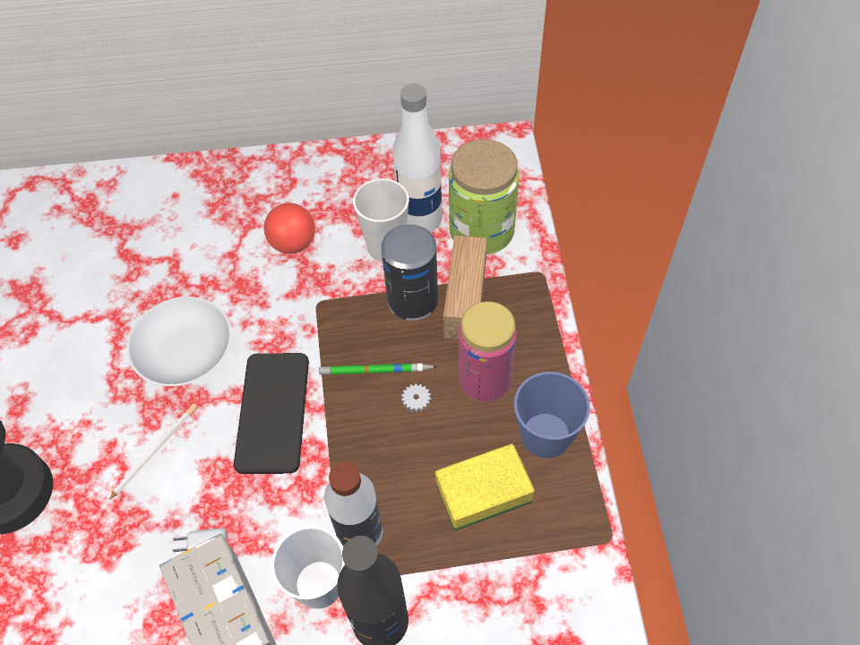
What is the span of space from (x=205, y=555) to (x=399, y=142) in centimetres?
53.1

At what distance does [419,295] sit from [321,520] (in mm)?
292

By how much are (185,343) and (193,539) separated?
26.5 centimetres

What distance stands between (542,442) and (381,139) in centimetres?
55.8

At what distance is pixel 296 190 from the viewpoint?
1.26 meters

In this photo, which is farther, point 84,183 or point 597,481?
point 84,183

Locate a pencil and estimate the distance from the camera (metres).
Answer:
(153,451), 1.043 metres

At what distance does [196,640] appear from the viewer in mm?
856

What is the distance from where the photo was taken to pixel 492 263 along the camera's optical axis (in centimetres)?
118.3

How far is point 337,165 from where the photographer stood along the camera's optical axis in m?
1.28

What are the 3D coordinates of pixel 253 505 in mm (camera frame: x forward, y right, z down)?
(1011, -202, 209)

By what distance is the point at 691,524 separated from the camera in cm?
173.2

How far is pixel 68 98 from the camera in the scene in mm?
1221

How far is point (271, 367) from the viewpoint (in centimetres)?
109.7

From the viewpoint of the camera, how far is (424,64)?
1235 mm

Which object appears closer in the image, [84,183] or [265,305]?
[265,305]

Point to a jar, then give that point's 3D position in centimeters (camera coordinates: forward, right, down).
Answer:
(484, 193), at (108.2, 6.6, -15.8)

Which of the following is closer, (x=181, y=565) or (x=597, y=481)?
(x=181, y=565)

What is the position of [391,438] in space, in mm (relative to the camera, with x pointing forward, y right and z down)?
(1051, -45, 138)
